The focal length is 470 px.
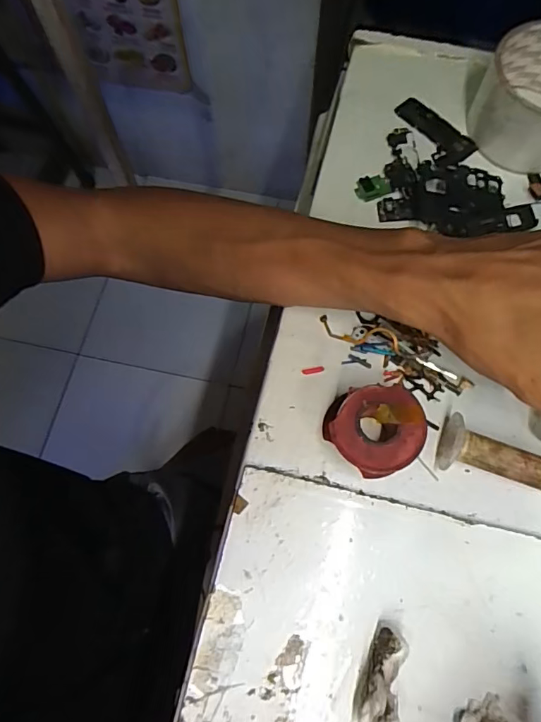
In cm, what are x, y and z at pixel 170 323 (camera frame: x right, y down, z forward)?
(-26.3, -9.6, 125.0)

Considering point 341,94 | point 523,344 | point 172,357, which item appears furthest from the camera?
point 172,357

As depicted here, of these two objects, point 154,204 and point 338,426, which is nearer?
point 338,426

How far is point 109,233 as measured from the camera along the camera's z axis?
0.34 m

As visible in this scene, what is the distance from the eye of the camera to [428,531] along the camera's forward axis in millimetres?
252

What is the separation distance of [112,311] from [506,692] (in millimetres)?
1217

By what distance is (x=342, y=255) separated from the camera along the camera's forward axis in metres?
0.27

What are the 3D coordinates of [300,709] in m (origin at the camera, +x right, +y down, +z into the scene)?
(0.015, 0.170, 0.220)

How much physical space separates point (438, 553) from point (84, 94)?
0.89 meters

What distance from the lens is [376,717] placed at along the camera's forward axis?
20.3 cm

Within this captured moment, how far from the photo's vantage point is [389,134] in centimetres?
35.4

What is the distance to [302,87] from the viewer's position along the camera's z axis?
115.2 centimetres

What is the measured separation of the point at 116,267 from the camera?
35.3cm

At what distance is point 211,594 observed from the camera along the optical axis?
23.9 cm

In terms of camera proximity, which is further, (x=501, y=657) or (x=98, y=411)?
(x=98, y=411)

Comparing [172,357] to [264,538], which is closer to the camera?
[264,538]

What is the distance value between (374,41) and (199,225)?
0.762ft

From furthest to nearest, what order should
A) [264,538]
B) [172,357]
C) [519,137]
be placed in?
1. [172,357]
2. [519,137]
3. [264,538]

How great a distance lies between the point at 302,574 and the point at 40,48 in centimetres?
145.2

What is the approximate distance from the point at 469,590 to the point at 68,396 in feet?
4.03

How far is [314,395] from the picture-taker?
0.936 ft

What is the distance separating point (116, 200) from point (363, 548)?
279mm

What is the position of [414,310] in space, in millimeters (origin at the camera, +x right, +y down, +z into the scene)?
(74, -25, 243)
